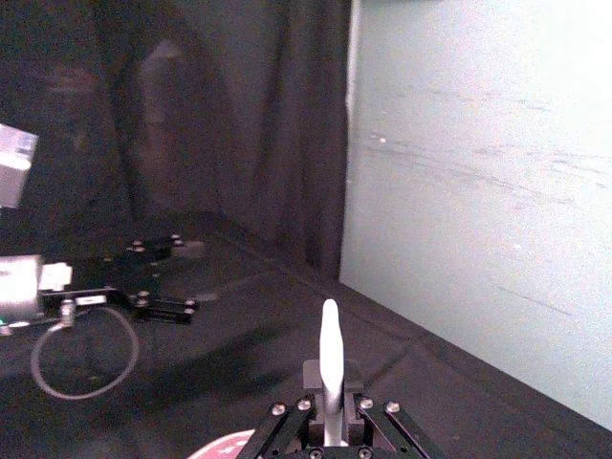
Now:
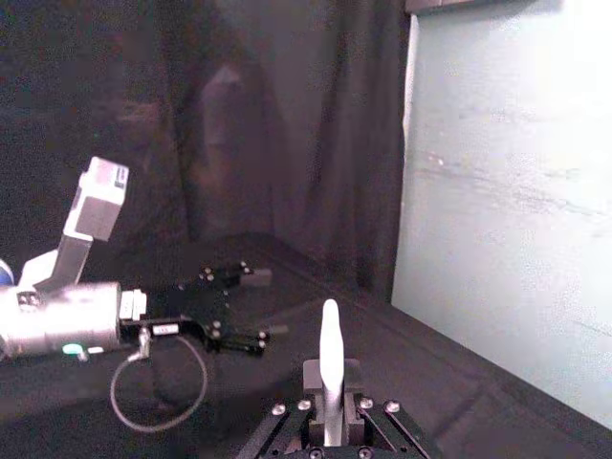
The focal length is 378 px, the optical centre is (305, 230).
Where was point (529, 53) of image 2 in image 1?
[460, 34]
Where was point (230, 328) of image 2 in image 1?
[157, 297]
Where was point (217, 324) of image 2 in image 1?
[144, 293]
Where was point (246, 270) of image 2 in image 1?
[177, 242]
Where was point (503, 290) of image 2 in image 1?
[440, 262]
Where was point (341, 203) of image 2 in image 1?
[288, 181]
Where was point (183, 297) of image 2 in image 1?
[109, 269]
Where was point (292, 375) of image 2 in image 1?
[231, 343]
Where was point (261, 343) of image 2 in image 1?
[188, 311]
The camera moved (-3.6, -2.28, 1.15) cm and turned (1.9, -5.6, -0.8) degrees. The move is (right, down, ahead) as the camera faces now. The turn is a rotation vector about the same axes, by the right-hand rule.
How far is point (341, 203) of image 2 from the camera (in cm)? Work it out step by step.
Same point in image 1: (288, 181)
Lens distortion: small
Corrected for the turn = (288, 181) rotated by (-1.9, 5.6, 0.8) degrees = (326, 194)
Shift in x = 326 - 341 = -15 px
Pixels from centre = 326 - 305 = 21 px
Depth = (focal length * move right - pixels from centre * move ahead) / shift = (378 * (-3.6) - 21 * 1.15) / (-15) = (-1360.8 - 24.15) / (-15) = -1384.95 / (-15) = 92.3 cm
